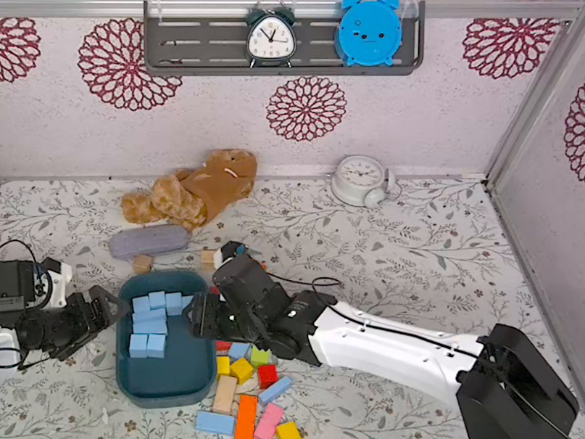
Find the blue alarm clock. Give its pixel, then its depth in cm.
(369, 30), 91.6 cm
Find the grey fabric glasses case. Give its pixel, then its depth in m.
(125, 244), 1.088 m
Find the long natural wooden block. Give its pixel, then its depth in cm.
(225, 400), 88.7 cm
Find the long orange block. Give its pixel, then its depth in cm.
(246, 415), 87.8 cm
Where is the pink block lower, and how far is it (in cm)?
(273, 415), 88.8 cm
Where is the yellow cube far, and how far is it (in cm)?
(288, 435), 85.7 cm
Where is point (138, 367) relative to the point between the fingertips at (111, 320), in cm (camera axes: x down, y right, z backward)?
8.9, 3.9, -4.3
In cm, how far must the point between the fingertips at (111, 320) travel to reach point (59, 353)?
10.8
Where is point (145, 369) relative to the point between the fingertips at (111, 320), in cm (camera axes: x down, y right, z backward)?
9.3, 5.0, -4.2
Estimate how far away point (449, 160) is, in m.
1.254
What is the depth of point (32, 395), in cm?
91.8
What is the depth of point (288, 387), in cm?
91.3
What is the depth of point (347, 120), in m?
1.178
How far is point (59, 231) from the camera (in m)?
1.152
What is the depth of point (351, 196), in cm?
117.9
